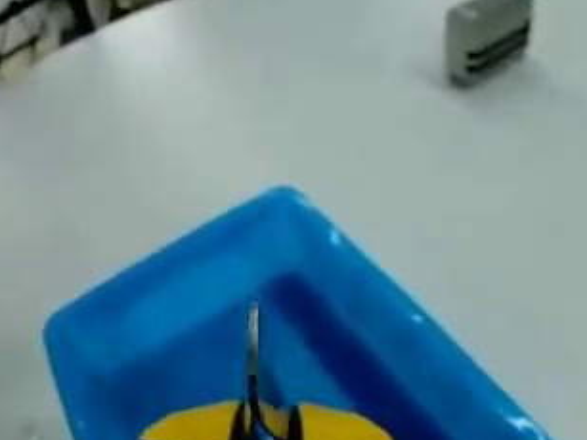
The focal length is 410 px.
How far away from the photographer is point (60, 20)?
1.58 m

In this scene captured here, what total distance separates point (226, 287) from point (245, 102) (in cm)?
19.2

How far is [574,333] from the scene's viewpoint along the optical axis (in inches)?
6.30

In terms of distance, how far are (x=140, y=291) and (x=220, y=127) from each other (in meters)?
0.18

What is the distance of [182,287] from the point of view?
16.8 cm

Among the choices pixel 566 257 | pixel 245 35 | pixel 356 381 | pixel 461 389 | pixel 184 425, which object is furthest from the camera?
pixel 245 35

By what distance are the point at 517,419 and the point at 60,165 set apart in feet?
1.17

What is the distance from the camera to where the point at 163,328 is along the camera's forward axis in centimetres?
17.6

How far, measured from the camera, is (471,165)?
0.806ft

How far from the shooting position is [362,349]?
169mm

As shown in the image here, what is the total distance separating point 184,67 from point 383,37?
21.3 cm

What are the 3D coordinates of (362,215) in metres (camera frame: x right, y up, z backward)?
(0.039, 0.003, -0.229)

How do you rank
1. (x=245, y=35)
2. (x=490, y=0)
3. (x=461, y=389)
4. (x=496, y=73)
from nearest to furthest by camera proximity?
1. (x=461, y=389)
2. (x=490, y=0)
3. (x=496, y=73)
4. (x=245, y=35)

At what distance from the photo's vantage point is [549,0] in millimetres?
455

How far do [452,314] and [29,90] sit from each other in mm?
555

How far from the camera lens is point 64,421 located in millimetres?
160

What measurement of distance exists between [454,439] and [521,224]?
5.18 inches

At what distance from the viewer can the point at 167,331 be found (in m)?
0.18

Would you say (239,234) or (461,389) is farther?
(239,234)

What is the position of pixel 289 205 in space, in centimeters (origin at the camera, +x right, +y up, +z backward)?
(-0.2, 0.6, -16.8)

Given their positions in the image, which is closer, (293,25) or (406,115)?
(406,115)

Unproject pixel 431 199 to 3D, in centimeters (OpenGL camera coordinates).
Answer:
(8.2, 1.1, -23.1)
